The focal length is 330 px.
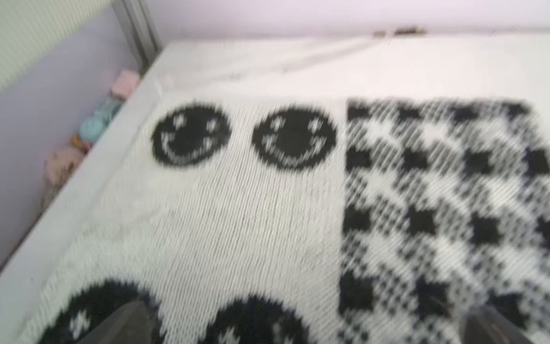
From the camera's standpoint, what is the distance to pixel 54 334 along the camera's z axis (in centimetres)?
23.4

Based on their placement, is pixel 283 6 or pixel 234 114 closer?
pixel 234 114

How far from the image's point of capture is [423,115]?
295 mm

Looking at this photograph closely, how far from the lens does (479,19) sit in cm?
37.7

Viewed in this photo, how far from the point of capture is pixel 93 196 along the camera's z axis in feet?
1.005

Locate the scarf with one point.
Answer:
(356,229)

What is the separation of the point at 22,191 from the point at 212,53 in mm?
247

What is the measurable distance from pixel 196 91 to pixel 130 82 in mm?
94

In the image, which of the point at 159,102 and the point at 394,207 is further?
the point at 159,102

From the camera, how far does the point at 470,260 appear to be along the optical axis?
0.210 m

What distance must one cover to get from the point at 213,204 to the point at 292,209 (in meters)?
0.065

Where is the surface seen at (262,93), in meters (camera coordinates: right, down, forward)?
(-0.013, -0.085, 0.367)

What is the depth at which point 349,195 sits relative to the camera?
10.17 inches

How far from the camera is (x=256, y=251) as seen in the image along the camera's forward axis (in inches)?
9.60

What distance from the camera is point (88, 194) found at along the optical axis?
308 millimetres

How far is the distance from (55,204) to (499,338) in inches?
13.07

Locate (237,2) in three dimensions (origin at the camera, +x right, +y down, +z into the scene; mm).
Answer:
(-50, -220, 440)
